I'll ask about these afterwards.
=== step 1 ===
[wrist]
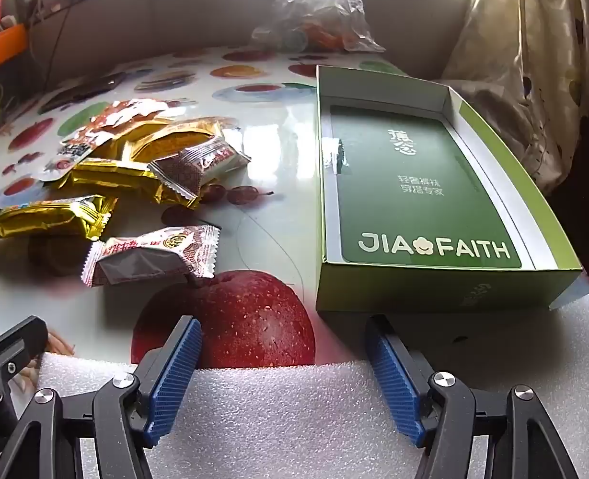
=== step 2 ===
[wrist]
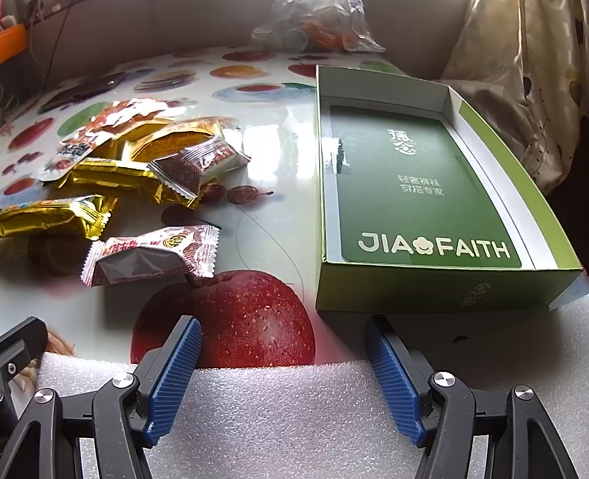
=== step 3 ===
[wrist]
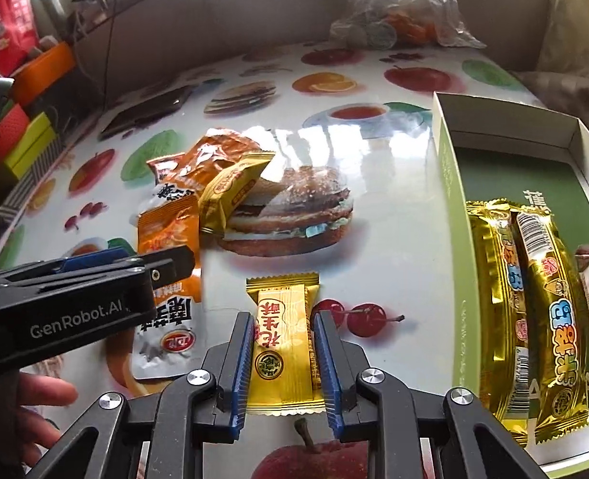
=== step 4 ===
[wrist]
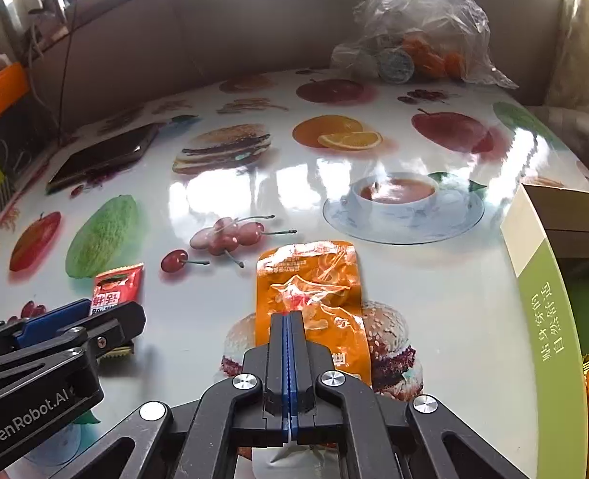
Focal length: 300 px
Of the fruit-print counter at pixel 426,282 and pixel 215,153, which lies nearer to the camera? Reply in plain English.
The fruit-print counter at pixel 426,282 and pixel 215,153 differ in depth, and the closer of them is the fruit-print counter at pixel 426,282.
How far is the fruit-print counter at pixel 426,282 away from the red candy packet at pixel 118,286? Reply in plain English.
The estimated distance from the red candy packet at pixel 118,286 to the fruit-print counter at pixel 426,282 is 174 mm.
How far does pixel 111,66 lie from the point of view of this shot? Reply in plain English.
Relative to the camera, pixel 111,66 sits at a depth of 382 mm.
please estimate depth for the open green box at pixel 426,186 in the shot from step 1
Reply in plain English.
The open green box at pixel 426,186 in the shot from step 1 is at a depth of 189 mm.
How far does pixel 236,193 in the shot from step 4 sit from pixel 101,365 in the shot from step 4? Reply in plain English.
Pixel 236,193 in the shot from step 4 lies at a distance from pixel 101,365 in the shot from step 4 of about 148 mm.
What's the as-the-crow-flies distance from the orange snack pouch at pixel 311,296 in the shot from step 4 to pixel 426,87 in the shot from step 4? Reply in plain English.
In the real scene, the orange snack pouch at pixel 311,296 in the shot from step 4 and pixel 426,87 in the shot from step 4 are separated by 319 mm, point to point.
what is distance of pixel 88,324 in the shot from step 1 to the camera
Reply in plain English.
The distance between the camera and pixel 88,324 in the shot from step 1 comes out to 118 mm.
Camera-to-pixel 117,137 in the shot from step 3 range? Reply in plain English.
The distance between the lens and pixel 117,137 in the shot from step 3 is 371 mm.
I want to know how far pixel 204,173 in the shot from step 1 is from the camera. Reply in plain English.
The range from the camera to pixel 204,173 in the shot from step 1 is 155 mm.
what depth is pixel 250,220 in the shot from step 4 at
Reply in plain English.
The scene depth at pixel 250,220 in the shot from step 4 is 189 mm.
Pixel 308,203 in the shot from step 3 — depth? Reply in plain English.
As far as I can tell, pixel 308,203 in the shot from step 3 is 198 mm from the camera.
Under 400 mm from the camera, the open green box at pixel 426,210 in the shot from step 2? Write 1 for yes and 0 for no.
1
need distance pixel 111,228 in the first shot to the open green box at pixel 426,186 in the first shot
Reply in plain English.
As the crow flies, pixel 111,228 in the first shot to the open green box at pixel 426,186 in the first shot is 211 mm.
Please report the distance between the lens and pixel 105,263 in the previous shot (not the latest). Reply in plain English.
From where the picture was taken, pixel 105,263 in the previous shot (not the latest) is about 166 mm away.
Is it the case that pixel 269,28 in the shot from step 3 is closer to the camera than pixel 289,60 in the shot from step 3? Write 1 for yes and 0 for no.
0
